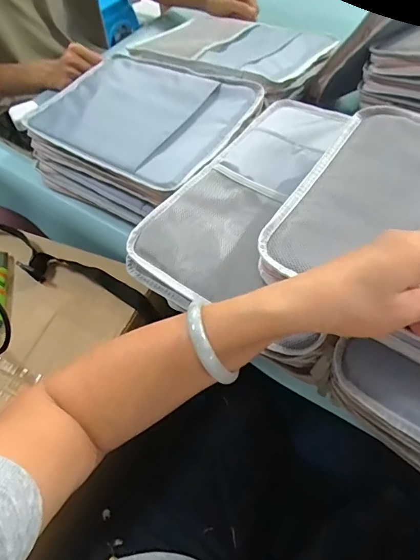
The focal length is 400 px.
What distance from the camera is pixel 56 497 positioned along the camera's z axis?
0.282 metres

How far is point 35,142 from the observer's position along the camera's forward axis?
61.4 cm

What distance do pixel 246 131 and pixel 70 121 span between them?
266 mm

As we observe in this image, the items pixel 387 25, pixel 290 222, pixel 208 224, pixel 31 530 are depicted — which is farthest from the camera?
pixel 387 25

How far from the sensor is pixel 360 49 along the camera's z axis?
542 millimetres

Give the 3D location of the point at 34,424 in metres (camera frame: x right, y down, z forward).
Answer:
(-0.122, 0.100, 0.281)

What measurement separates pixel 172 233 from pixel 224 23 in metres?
0.494

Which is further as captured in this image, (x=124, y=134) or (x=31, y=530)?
(x=124, y=134)

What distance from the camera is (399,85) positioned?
0.529 metres

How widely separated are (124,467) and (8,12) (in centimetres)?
93.0

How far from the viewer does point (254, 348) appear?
29.1 cm

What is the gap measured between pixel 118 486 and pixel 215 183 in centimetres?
43.2

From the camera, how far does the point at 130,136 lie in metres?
0.544

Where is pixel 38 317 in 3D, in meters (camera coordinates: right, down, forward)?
(-0.240, 0.052, 0.562)

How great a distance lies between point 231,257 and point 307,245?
3.24 inches

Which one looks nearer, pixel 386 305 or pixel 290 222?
pixel 386 305

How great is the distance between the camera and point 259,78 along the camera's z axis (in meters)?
0.572

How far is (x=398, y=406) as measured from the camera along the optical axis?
301 mm

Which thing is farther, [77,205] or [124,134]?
[77,205]

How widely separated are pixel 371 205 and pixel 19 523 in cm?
35.1

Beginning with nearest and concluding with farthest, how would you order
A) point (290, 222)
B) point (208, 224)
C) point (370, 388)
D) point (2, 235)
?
point (370, 388) < point (290, 222) < point (208, 224) < point (2, 235)

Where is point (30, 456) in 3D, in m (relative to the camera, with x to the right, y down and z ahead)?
(-0.120, 0.118, 0.270)

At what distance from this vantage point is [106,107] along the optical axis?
1.925 ft
